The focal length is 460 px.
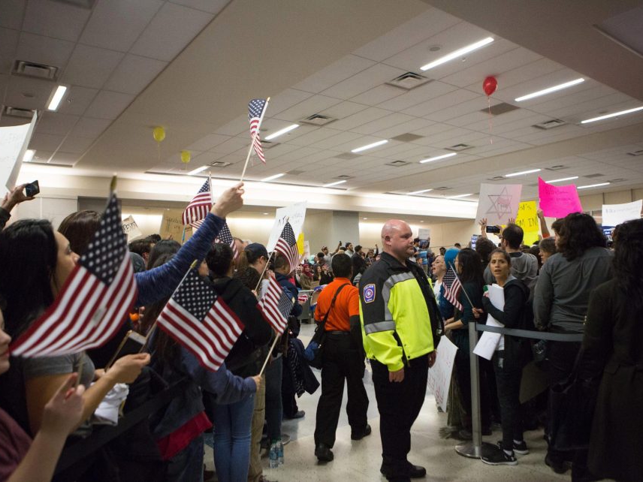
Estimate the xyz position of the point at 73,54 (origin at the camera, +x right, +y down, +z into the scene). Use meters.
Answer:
(-2.91, -2.19, 5.41)

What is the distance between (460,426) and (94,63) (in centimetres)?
578

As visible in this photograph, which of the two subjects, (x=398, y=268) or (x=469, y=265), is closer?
(x=398, y=268)

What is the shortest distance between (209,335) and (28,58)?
5.37 metres

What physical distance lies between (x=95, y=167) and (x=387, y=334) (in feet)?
35.1

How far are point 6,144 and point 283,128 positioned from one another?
20.2 ft

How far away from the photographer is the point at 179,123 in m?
8.03

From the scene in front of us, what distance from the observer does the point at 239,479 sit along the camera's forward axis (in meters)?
2.67

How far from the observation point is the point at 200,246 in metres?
2.00

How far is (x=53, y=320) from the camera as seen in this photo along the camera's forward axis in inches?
42.2

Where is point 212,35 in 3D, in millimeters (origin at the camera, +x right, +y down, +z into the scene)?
(-1191, -2241, 5008)

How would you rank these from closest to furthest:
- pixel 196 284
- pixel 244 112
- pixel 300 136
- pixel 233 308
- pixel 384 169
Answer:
pixel 196 284 < pixel 233 308 < pixel 244 112 < pixel 300 136 < pixel 384 169

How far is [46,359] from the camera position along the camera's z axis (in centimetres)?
124

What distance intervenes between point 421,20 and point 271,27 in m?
1.63

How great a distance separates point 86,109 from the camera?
725 cm

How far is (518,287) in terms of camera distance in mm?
3499

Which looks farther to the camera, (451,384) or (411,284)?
(451,384)

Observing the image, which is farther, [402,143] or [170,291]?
[402,143]

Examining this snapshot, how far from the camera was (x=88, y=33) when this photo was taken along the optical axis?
16.2 ft

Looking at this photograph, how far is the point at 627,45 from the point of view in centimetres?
558

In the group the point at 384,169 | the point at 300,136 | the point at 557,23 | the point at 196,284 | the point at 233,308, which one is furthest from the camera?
the point at 384,169

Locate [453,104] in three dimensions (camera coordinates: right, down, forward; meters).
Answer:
(2.23, -2.31, 7.74)

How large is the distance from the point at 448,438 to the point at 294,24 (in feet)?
14.1
